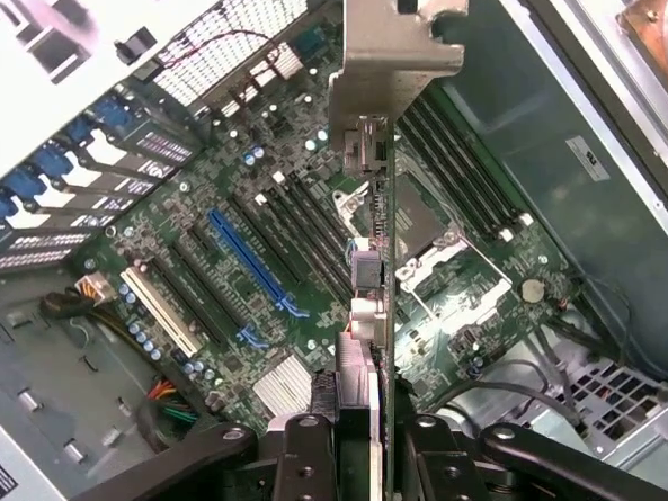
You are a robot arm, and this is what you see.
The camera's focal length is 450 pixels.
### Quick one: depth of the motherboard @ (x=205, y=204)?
0.360 m.

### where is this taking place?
it's inside an open metal computer case, seen from above.

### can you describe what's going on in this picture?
a gripper with black fingers is holding an expansion card edge-on, with its metal bracket pointing away from the gripper. behind it is an open computer case with a green circuit board full of slots, and some cables run along the sides.

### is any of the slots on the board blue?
yes, there's a blue one

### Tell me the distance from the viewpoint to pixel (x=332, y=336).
0.366 m.

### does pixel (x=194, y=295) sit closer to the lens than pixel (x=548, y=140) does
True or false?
False.

